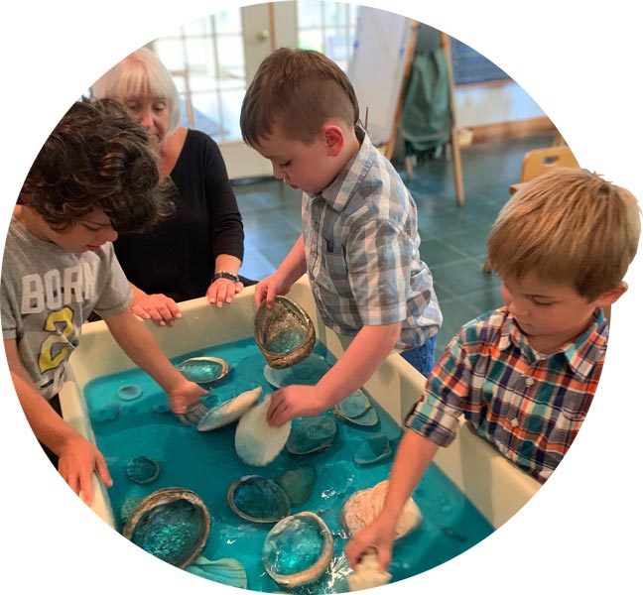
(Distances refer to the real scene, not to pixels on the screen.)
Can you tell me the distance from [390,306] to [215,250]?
0.63 metres

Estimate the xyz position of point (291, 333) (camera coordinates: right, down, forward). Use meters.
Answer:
(-0.06, 0.07, 1.02)

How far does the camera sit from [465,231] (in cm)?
255

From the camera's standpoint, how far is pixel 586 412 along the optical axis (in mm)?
654

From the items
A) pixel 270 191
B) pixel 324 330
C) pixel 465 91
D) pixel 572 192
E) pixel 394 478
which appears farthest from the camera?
pixel 465 91

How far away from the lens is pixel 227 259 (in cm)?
124

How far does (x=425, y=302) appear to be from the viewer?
0.95 m

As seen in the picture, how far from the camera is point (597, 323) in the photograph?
638 mm

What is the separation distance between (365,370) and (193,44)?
1.88 metres

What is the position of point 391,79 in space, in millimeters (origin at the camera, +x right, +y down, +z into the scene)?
(338, -1053, 2697)

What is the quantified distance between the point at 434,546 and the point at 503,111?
380 cm

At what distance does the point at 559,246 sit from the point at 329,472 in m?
0.45

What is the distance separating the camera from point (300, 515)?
2.47 ft

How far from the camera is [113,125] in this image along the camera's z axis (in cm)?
74

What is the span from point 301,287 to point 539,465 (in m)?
0.59

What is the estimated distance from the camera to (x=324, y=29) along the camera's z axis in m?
2.75

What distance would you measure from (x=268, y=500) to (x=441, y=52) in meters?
2.59

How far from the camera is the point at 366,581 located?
2.23 ft

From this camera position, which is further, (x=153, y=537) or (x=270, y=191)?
(x=270, y=191)

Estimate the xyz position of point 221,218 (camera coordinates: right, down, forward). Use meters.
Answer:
(-0.23, -0.18, 1.27)

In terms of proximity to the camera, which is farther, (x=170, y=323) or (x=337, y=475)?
(x=170, y=323)

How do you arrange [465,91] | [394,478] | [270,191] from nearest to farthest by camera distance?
[394,478] < [270,191] < [465,91]

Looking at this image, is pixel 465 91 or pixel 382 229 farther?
pixel 465 91
